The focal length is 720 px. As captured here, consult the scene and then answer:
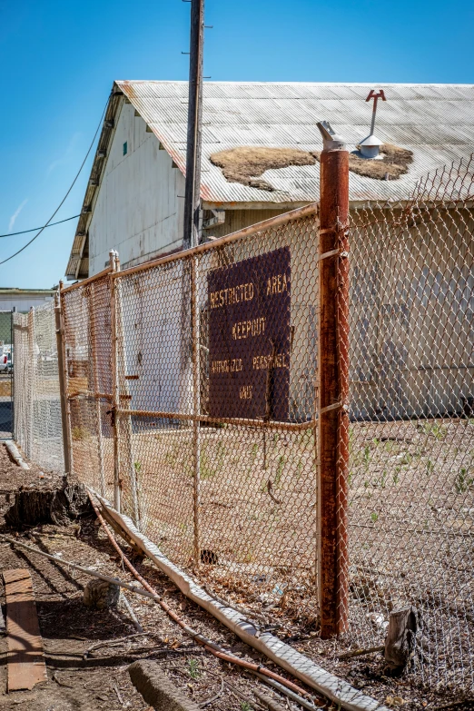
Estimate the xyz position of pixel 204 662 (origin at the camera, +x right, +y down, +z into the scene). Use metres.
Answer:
(-0.17, 1.58, 3.71)

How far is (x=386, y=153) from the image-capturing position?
15.4 m

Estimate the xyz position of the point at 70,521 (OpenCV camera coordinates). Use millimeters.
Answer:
(-1594, 1590, 6914)

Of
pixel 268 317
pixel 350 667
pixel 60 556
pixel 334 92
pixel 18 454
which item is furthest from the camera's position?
pixel 334 92

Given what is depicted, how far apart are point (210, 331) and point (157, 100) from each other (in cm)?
1345

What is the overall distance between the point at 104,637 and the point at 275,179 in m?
10.5

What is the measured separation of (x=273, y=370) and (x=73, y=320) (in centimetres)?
510

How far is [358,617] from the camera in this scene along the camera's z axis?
3.98 m

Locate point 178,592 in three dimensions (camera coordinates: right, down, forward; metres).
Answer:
(-0.39, 1.60, 4.87)

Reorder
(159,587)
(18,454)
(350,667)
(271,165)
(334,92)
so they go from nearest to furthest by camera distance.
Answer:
(350,667), (159,587), (18,454), (271,165), (334,92)

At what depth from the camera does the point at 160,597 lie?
4.79m

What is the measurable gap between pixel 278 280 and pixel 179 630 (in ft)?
6.92

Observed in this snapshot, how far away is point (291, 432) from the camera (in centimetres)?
413

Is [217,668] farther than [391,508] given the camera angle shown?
No

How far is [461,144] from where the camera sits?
16.6m

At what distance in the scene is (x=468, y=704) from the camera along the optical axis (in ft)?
9.68

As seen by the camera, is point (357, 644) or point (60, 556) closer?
point (357, 644)

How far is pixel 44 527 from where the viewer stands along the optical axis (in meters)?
6.76

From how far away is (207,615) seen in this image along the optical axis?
173 inches

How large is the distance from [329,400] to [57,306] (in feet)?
19.3

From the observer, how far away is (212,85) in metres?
18.5

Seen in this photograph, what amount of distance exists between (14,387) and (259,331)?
10166 mm
